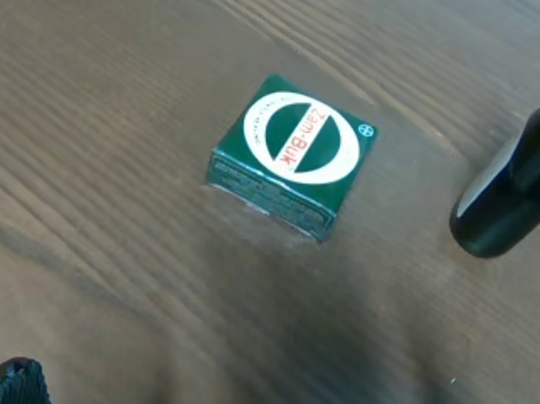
<question>Seen from the camera, would moving rightward make the gripper's sideways miss of the dark bottle at (537, 169) worse?</question>
<answer>no</answer>
<question>With pixel x growing to the right, is the gripper's x-coordinate smaller or larger than the dark bottle at (537, 169)'s in the camera image?</question>
<answer>smaller</answer>
